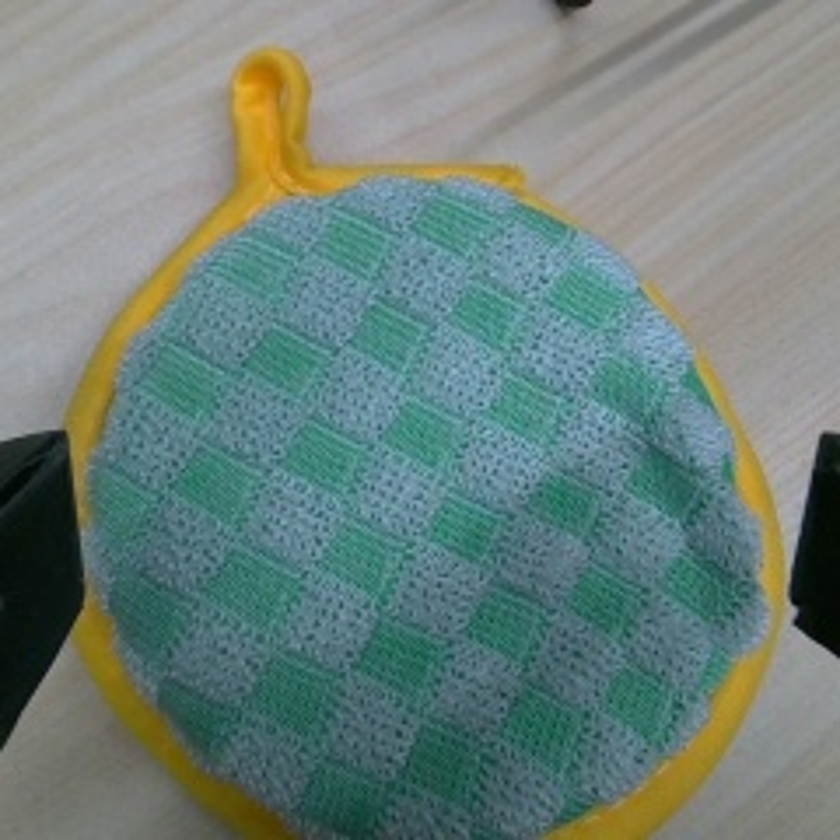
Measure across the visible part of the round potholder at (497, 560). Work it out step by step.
Physical span ≈ 12.1 cm
Endpoints: (95, 356), (754, 690)
Span in pixels = √((754 − 95)² + (690 − 356)²) = 739 px
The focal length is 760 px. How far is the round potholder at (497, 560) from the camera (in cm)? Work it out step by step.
Distance from the camera = focal length × physical span / span in pixels = 760 × 12.1 / 739 = 12.4 cm
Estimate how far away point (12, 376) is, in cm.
14.1
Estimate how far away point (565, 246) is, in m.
0.125
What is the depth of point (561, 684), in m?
0.114
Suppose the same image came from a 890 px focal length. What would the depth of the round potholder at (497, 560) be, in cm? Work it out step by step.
Distance from the camera = focal length × physical span / span in pixels = 890 × 12.1 / 739 = 14.6 cm
